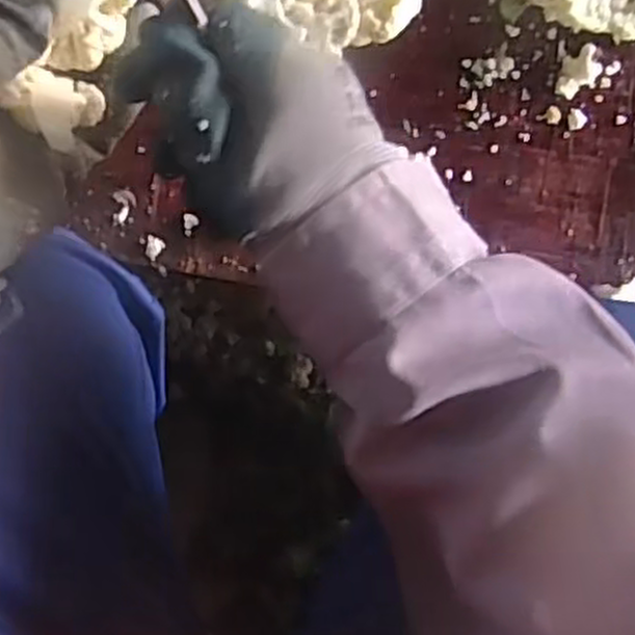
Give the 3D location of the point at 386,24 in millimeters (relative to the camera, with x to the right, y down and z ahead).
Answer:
(35, -153, 431)

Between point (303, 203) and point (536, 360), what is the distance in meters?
0.10

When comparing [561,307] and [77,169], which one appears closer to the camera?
[561,307]

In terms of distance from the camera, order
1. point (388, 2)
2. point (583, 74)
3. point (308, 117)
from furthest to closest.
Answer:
point (583, 74)
point (388, 2)
point (308, 117)

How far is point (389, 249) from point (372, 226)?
0.41 inches

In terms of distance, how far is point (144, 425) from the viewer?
43.1cm

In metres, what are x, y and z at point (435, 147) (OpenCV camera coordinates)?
(0.066, -0.097, 0.472)

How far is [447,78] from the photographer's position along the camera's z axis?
0.47 metres

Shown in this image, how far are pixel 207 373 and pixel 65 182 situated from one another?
0.41 m

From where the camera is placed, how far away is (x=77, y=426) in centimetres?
39.4

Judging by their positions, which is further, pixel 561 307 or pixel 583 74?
pixel 583 74

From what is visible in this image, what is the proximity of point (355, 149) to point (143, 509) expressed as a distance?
0.734 ft

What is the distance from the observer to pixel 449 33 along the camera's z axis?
47.4 centimetres

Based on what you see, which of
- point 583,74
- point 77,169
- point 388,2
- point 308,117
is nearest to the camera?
point 308,117

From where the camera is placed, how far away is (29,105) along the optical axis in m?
0.33

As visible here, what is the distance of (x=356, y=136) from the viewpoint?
308 mm

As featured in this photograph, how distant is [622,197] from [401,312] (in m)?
0.24

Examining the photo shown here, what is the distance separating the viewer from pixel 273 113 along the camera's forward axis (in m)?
0.29

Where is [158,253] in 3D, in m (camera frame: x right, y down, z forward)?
(-0.091, -0.037, 0.465)

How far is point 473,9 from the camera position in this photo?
0.47m

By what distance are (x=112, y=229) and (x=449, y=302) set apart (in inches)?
9.33

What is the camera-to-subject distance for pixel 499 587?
0.31 m

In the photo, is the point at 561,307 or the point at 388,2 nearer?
the point at 561,307
